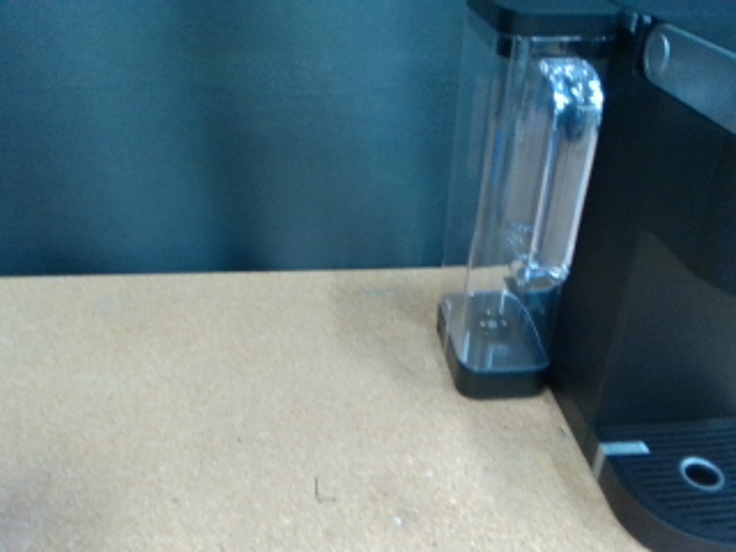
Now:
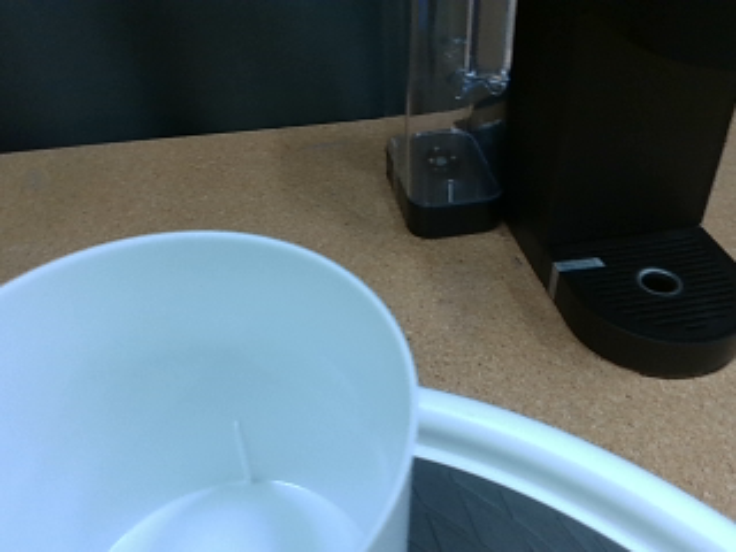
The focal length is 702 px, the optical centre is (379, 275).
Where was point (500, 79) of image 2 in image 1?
[560, 271]
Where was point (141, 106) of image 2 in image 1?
[211, 243]
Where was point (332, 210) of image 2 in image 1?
[383, 360]
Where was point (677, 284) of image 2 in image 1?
[718, 477]
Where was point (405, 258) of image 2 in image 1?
[452, 419]
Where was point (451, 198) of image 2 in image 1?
[501, 364]
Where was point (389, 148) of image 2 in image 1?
[443, 307]
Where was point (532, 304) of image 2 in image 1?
[576, 482]
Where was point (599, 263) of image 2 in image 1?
[644, 449]
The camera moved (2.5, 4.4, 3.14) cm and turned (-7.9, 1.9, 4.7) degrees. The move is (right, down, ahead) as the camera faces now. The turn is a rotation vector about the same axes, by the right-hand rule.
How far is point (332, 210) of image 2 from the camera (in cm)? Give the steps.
Match in image 1: (383, 360)
Lens distortion: small
Without the rotation = (383, 360) rotated by (7.9, -1.9, -4.7) degrees = (363, 263)
Disparity in y = 263 - 210 = 53 px
Pixels from centre = 263 - 275 = -12 px
Depth = (focal length * move down - pixels from centre * move ahead) / disparity = (702 * 4.4 - (-12) * 3.14) / 53 = (3088.8 - (-37.68)) / 53 = 3126.48 / 53 = 59.0 cm
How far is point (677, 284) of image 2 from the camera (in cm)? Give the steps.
Match in image 1: (718, 477)
Lens distortion: small
Without the rotation = (718, 477) rotated by (7.9, -1.9, -4.7) degrees = (692, 347)
Disparity in y = 347 - 284 = 63 px
Pixels from centre = 347 - 275 = 72 px
Depth = (focal length * move down - pixels from centre * move ahead) / disparity = (702 * 4.4 - 72 * 3.14) / 63 = (3088.8 - 226.08) / 63 = 2862.72 / 63 = 45.4 cm
